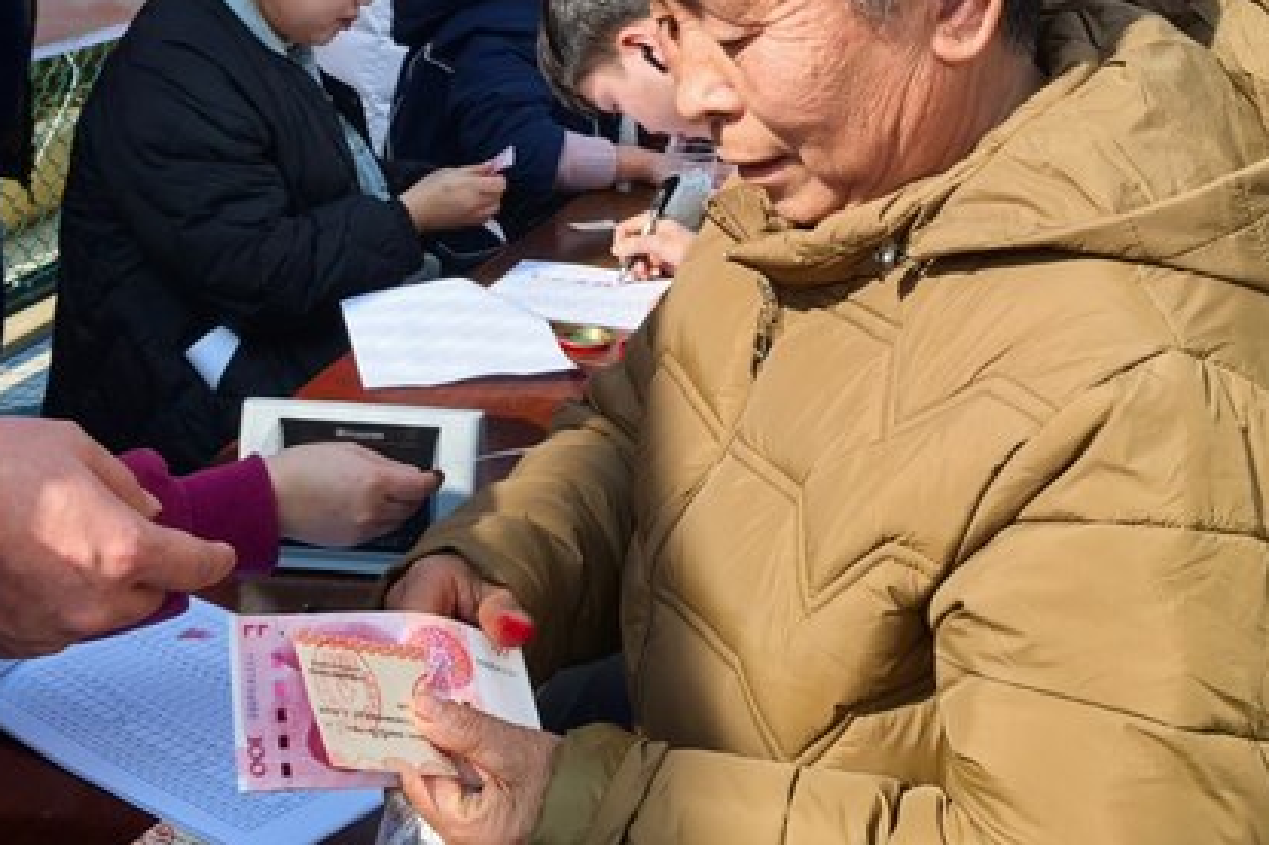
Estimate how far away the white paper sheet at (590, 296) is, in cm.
280.3
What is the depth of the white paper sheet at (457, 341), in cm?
255.5
